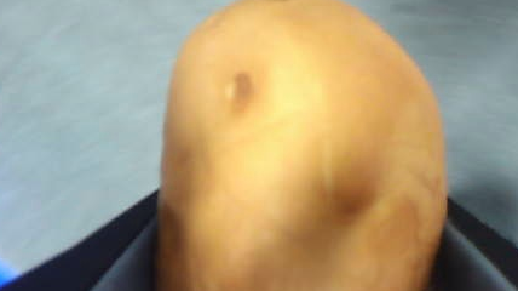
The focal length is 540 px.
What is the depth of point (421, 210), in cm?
9.8
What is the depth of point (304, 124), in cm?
8.6
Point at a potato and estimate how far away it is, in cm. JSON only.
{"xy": [300, 189], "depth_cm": 8.5}
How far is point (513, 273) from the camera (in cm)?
9.0
